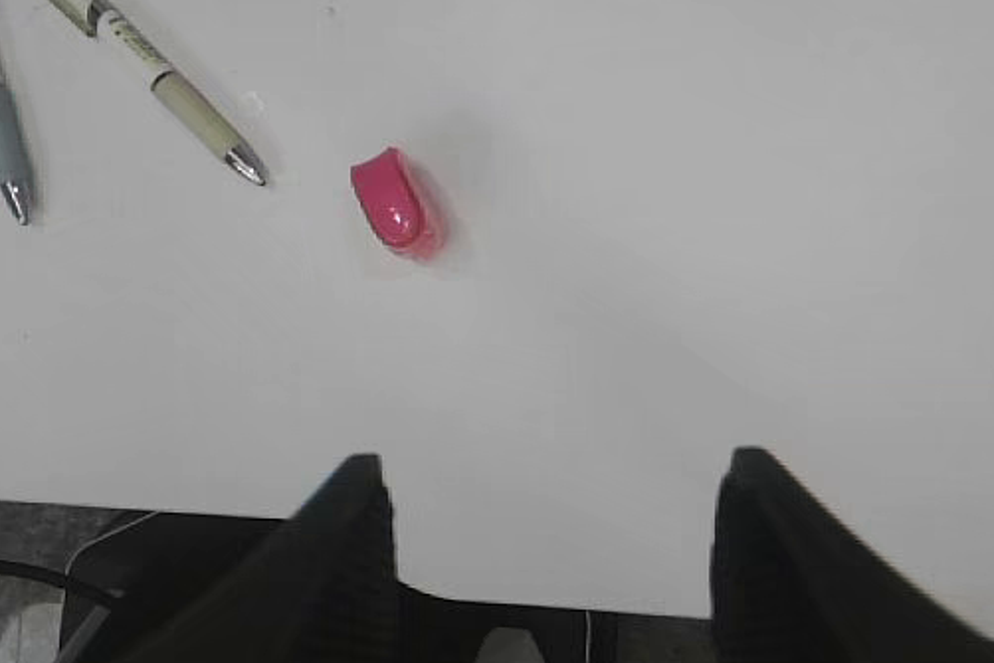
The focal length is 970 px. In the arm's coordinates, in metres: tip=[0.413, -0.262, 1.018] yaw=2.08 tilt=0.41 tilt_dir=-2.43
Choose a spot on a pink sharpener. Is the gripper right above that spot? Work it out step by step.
Pink sharpener: pixel (398, 202)
Where the gripper would land: (593, 329)
Offset right in the image ≈ -0.065 m
Offset up in the image ≈ 0.046 m
Image right, in the arm's axes = (cos(yaw), sin(yaw)) = (cos(2.08), sin(2.08)) = (-0.487, 0.873)
Image up, in the arm's axes = (-sin(yaw), cos(yaw)) = (-0.873, -0.487)
Move = offset right × image right + offset up × image up = -0.065 × (-0.487, 0.873) + 0.046 × (-0.873, -0.487) = (-0.009, -0.079) m
Goal = tip + move = (0.413, -0.262) + (-0.009, -0.079) = (0.404, -0.341) m
Distance to move = √((-0.009)² + (-0.079)²) = 0.080 m
Lined up (within 0.02 m)? 0.080 ≥ 0.02, so no
